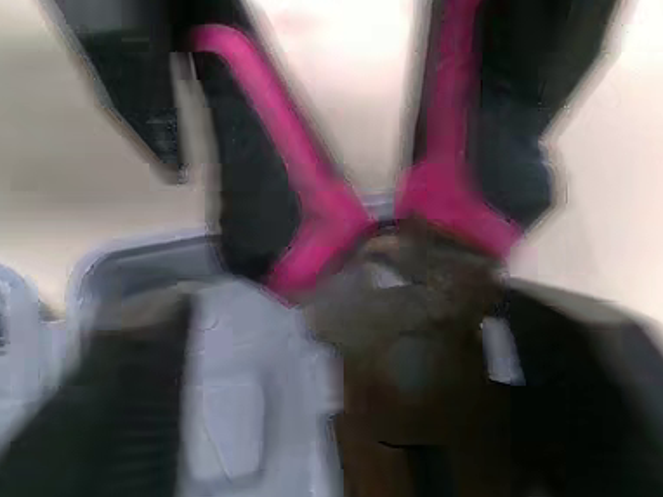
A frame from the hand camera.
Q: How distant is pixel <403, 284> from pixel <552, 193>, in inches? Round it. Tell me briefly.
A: The segment joining pixel <552, 193> and pixel <403, 284> has a length of 1 inch.
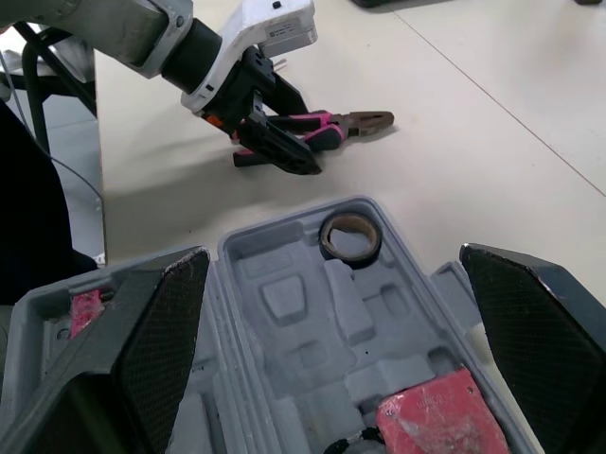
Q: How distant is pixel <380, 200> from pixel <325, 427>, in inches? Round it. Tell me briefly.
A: The segment joining pixel <325, 427> and pixel <380, 200> has a length of 7 inches.
